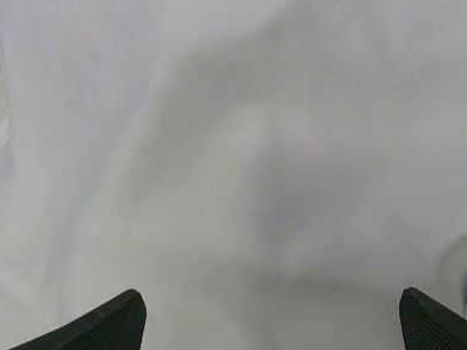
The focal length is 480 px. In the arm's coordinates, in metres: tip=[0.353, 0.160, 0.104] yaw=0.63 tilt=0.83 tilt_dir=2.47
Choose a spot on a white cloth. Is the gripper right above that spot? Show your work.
White cloth: at (269, 138)
Spot straight below the gripper: (314, 272)
Offset right in the picture ≈ -0.016 m
Offset up in the picture ≈ 0.056 m
Picture right, in the arm's axes = (cos(yaw), sin(yaw)) = (cos(0.63), sin(0.63)) = (0.808, 0.589)
Picture up, in the arm's axes = (-sin(yaw), cos(yaw)) = (-0.589, 0.808)
Move = offset right × picture right + offset up × picture up = -0.016 × (0.808, 0.589) + 0.056 × (-0.589, 0.808) = (-0.046, 0.036) m
Target = tip + move = (0.353, 0.160) + (-0.046, 0.036) = (0.307, 0.196) m
Length of the move = √((-0.046)² + 0.036²) = 0.058 m
Lined up (within 0.02 m)? 0.058 ≥ 0.02, so no
